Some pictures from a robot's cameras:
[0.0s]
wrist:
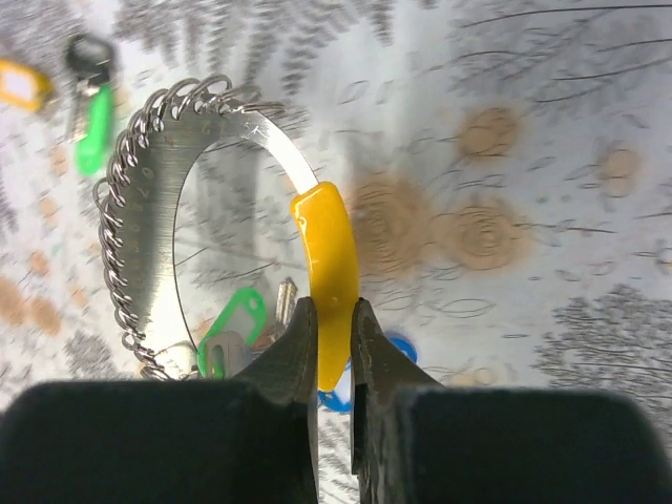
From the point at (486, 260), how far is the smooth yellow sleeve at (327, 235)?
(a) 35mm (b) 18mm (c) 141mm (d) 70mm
(d)

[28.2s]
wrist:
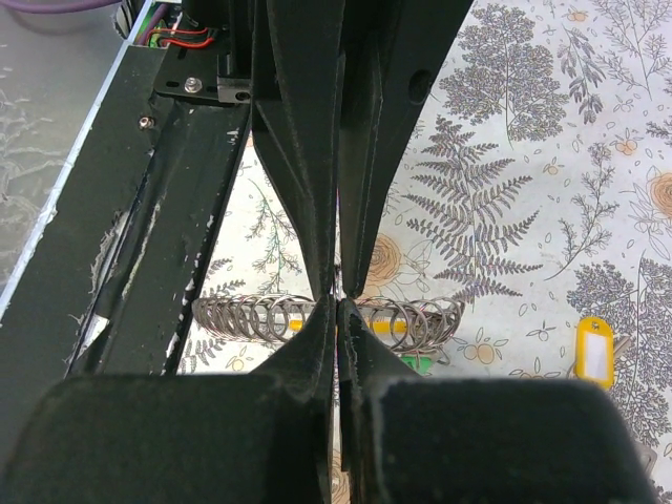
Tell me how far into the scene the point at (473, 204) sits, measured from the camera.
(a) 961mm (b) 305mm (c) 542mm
(b)

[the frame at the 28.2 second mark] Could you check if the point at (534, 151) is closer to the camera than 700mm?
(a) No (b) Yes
(b)

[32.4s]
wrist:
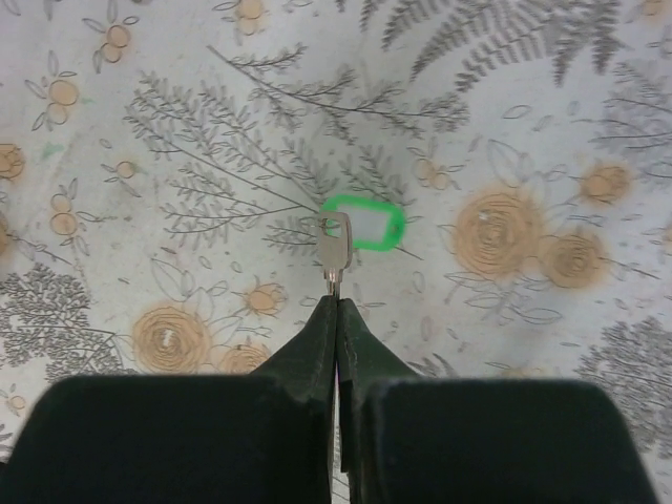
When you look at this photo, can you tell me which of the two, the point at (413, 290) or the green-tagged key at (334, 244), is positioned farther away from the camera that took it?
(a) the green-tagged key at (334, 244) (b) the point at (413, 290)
(b)

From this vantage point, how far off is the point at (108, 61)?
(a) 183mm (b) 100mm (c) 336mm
(a)

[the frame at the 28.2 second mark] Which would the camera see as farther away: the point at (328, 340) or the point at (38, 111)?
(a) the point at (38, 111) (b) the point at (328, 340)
(a)

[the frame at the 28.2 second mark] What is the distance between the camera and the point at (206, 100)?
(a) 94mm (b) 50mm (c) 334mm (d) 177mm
(c)

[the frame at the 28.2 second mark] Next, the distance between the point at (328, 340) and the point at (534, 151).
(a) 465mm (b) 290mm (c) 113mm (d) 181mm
(b)

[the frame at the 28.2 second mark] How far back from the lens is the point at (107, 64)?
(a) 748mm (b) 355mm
(b)

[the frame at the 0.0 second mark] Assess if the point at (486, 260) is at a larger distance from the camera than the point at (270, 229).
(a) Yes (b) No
(b)

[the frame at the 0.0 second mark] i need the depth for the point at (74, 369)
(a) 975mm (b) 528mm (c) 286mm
(c)

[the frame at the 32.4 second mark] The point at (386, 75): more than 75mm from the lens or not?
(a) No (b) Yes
(b)

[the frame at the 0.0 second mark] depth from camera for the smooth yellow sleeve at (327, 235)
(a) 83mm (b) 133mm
(b)

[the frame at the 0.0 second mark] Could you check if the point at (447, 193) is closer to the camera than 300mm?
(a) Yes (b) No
(a)

